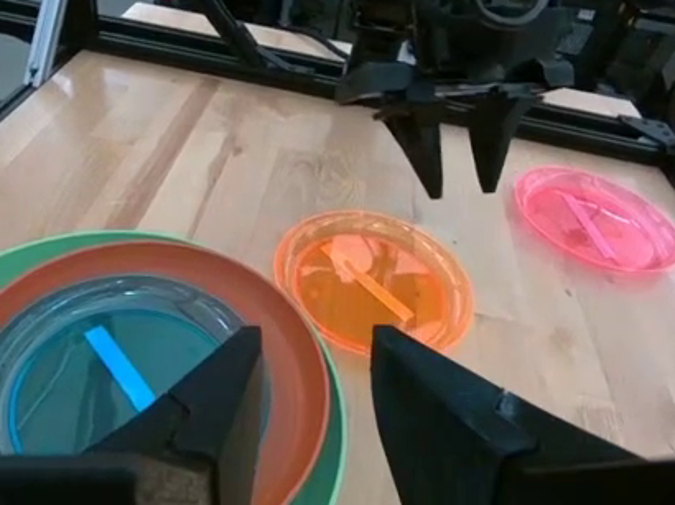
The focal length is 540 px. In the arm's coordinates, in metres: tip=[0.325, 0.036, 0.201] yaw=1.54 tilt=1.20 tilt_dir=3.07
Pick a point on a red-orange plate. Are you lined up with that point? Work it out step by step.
Red-orange plate: pixel (188, 265)
Where the gripper would land if lowered vertically: below the image
Error right in the image ≈ -0.042 m
Error up in the image ≈ 0.182 m
Image right, in the arm's axes = (cos(yaw), sin(yaw)) = (cos(1.54), sin(1.54)) = (0.031, 1.000)
Image up, in the arm's axes = (-sin(yaw), cos(yaw)) = (-1.000, 0.031)
Move = error right × image right + error up × image up = -0.042 × (0.031, 1.000) + 0.182 × (-1.000, 0.031) = (-0.183, -0.036) m
New position = tip + move = (0.325, 0.036) + (-0.183, -0.036) = (0.142, 0.000) m
Distance to move = √((-0.183)² + (-0.036)²) = 0.187 m
Lined up (within 0.02 m)? 0.187 ≥ 0.02, so no
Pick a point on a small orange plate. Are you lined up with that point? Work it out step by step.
Small orange plate: pixel (367, 273)
Where the gripper would land if lowered vertically: below the image
Error right in the image ≈ 0.097 m
Error up in the image ≈ 0.245 m
Image right, in the arm's axes = (cos(yaw), sin(yaw)) = (cos(1.54), sin(1.54)) = (0.031, 1.000)
Image up, in the arm's axes = (-sin(yaw), cos(yaw)) = (-1.000, 0.031)
Move = error right × image right + error up × image up = 0.097 × (0.031, 1.000) + 0.245 × (-1.000, 0.031) = (-0.242, 0.105) m
New position = tip + move = (0.325, 0.036) + (-0.242, 0.105) = (0.083, 0.141) m
Distance to move = √((-0.242)² + 0.105²) = 0.264 m
Lined up (within 0.02 m)? 0.264 ≥ 0.02, so no
